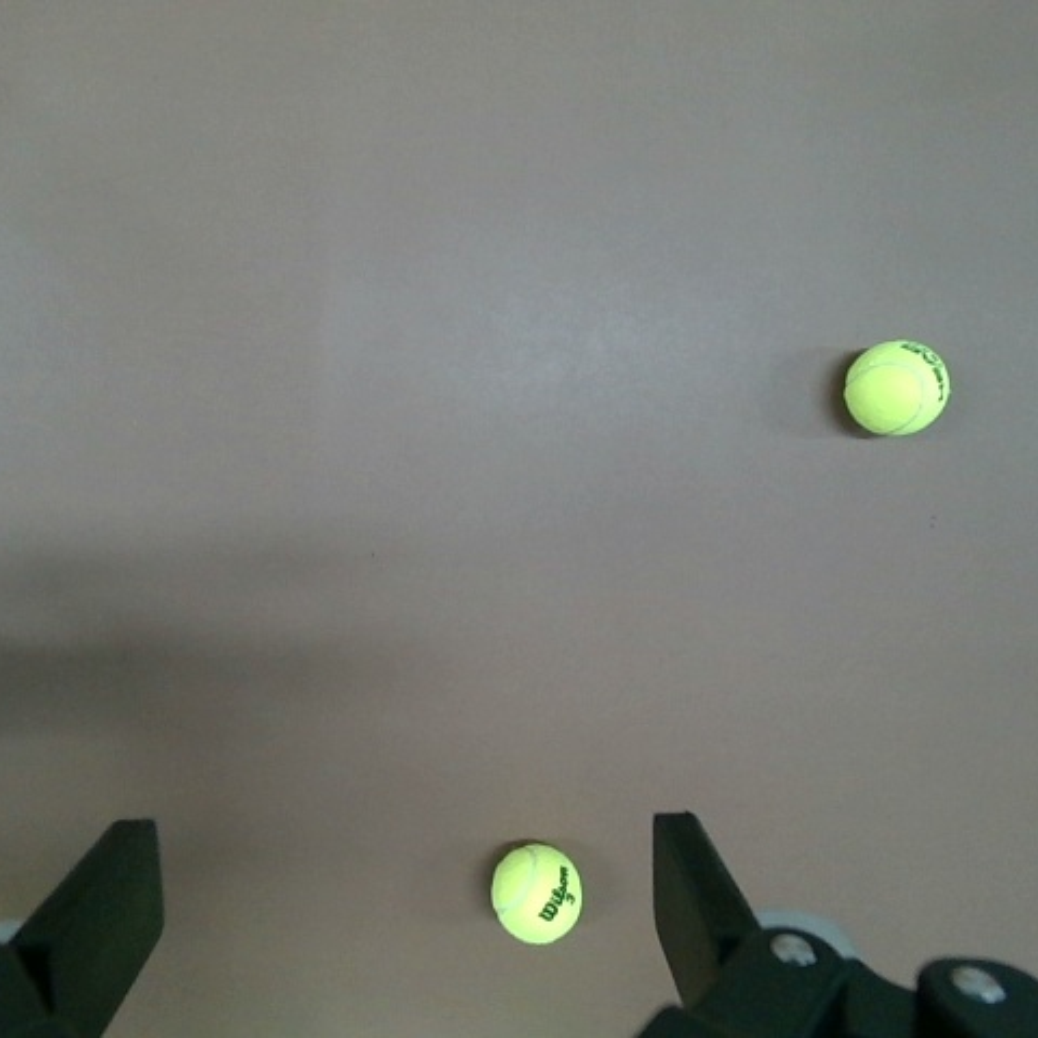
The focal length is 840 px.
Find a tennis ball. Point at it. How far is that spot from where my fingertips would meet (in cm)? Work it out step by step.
Where the fingertips would meet: at (408, 827), depth ≈ 16.4 cm
Tennis ball: at (898, 379), depth ≈ 56.8 cm
Forward = object depth - fingertip depth = 56.8 - 16.4 = 40.4 cm
Right of the fingertips ≈ 30.8 cm
Down from the fingertips ≈ -15.7 cm
Total distance = sqrt(forward^2 + right^2 + down^2) = sqrt(40.4^2 + 30.8^2 + (-15.7)^2) = 53.2 cm
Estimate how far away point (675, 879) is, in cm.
14.2
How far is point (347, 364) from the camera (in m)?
0.607
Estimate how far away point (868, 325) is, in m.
0.616
